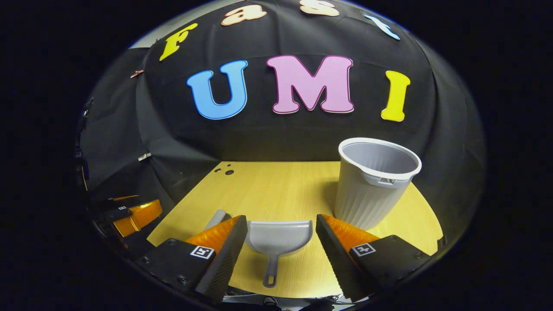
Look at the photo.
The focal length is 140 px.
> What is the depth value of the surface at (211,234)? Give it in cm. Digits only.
9.6
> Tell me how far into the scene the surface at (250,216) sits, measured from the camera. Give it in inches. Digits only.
18.0
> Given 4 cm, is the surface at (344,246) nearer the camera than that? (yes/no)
no
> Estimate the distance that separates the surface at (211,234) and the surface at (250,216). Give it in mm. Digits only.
396
